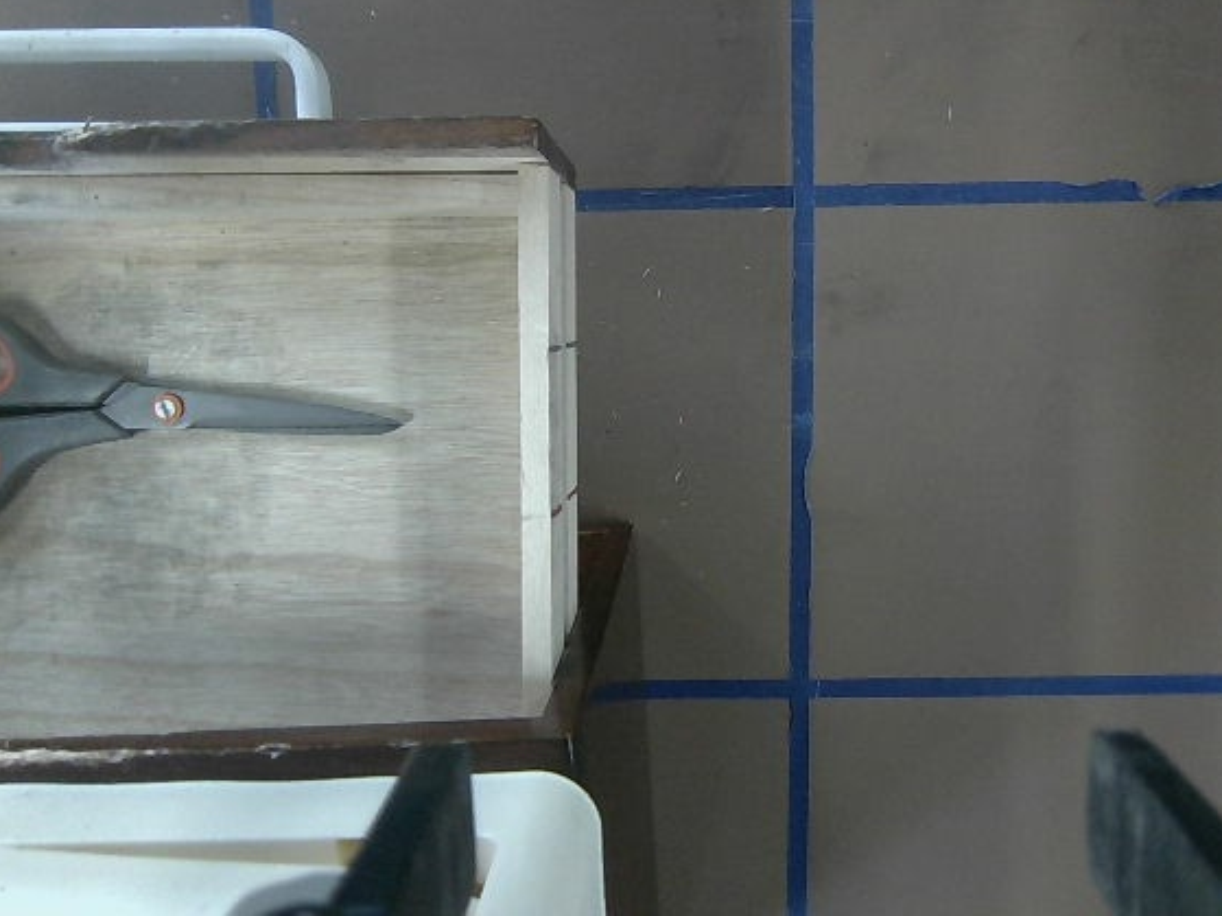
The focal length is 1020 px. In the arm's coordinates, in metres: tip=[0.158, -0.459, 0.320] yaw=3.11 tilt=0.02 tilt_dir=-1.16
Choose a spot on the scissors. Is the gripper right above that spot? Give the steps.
Scissors: at (53, 407)
Spot straight below the gripper: (734, 456)
Error right in the image ~ -0.240 m
Error up in the image ~ 0.041 m
Image right, in the arm's axes = (cos(yaw), sin(yaw)) = (cos(3.11), sin(3.11)) = (-1.000, 0.032)
Image up, in the arm's axes = (-sin(yaw), cos(yaw)) = (-0.032, -1.000)
Move = error right * image right + error up * image up = -0.240 * (-1.000, 0.032) + 0.041 * (-0.032, -1.000) = (0.239, -0.049) m
Target = tip + move = (0.158, -0.459) + (0.239, -0.049) = (0.397, -0.508) m
Distance to move = sqrt(0.239**2 + (-0.049)**2) = 0.244 m
Lined up (within 0.02 m)? 0.244 >= 0.02, so no
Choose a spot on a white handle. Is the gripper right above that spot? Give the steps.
White handle: at (108, 42)
Spot straight below the gripper: (734, 456)
Error right in the image ~ -0.197 m
Error up in the image ~ 0.159 m
Image right, in the arm's axes = (cos(yaw), sin(yaw)) = (cos(3.11), sin(3.11)) = (-1.000, 0.032)
Image up, in the arm's axes = (-sin(yaw), cos(yaw)) = (-0.032, -1.000)
Move = error right * image right + error up * image up = -0.197 * (-1.000, 0.032) + 0.159 * (-0.032, -1.000) = (0.192, -0.165) m
Target = tip + move = (0.158, -0.459) + (0.192, -0.165) = (0.350, -0.624) m
Distance to move = sqrt(0.192**2 + (-0.165)**2) = 0.253 m
Lined up (within 0.02 m)? 0.253 >= 0.02, so no
